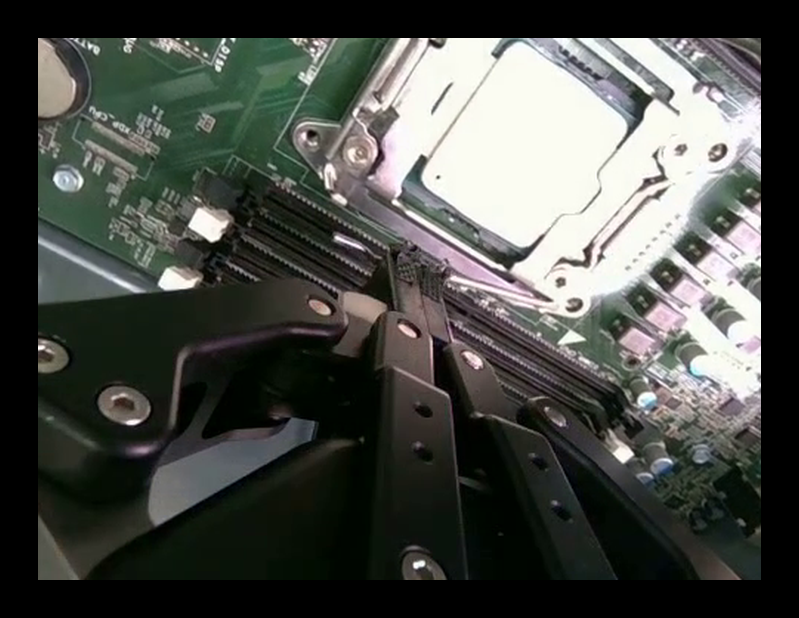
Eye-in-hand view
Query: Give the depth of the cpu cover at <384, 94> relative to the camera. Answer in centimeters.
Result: 14.5
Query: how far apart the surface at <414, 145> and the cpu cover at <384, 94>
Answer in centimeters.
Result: 1.4
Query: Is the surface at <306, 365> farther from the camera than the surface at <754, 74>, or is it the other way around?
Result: surface at <754, 74>
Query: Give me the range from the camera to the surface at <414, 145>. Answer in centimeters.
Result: 15.0
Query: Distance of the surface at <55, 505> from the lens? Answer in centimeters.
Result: 6.4
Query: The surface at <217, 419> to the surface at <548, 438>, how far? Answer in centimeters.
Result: 6.2
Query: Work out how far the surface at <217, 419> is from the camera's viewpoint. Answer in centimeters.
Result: 10.2
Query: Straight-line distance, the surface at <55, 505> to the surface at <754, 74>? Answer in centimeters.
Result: 17.5
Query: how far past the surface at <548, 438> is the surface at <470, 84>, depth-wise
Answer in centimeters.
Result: 3.1
